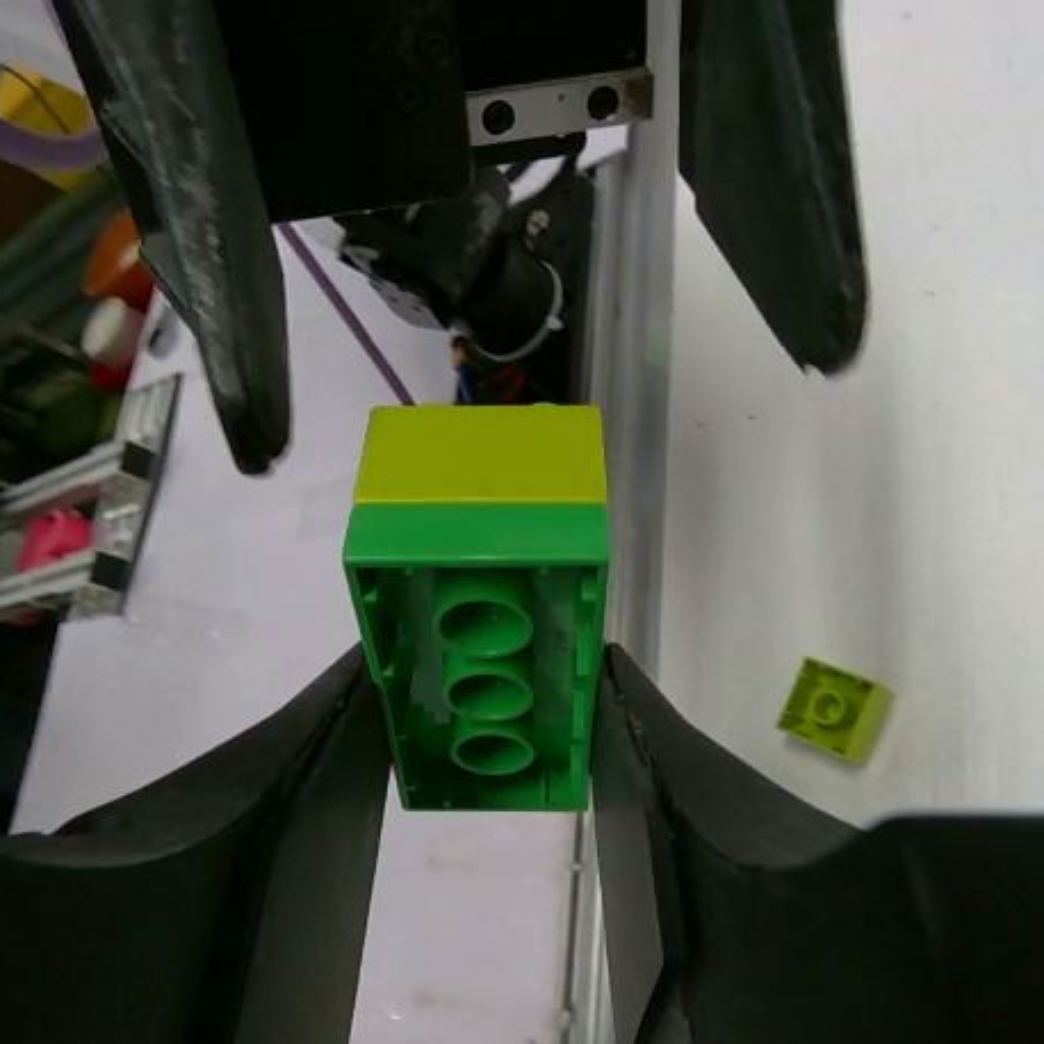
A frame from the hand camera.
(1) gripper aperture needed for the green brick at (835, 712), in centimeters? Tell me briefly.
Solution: roughly 3.5 cm
